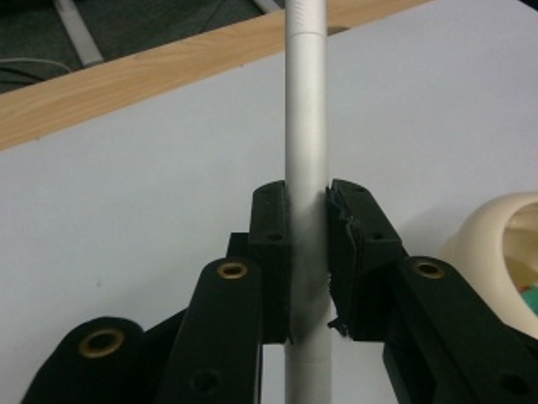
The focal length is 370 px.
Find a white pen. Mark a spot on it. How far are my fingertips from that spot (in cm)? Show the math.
Where the fingertips would meet: pixel (304, 225), depth ≈ 11.4 cm
White pen: pixel (304, 124), depth ≈ 9.6 cm
Ahead = object depth − fingertip depth = 9.6 − 11.4 = -1.8 cm
Right of the fingertips ≈ -0.1 cm
Down from the fingertips ≈ -2.7 cm
Straight-line distance = √(ahead² + right² + down²) = √((-1.8)² + (-0.1)² + (-2.7)²) = 3.2 cm
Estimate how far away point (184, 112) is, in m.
0.336
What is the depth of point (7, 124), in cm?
33.6
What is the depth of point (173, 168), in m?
0.300
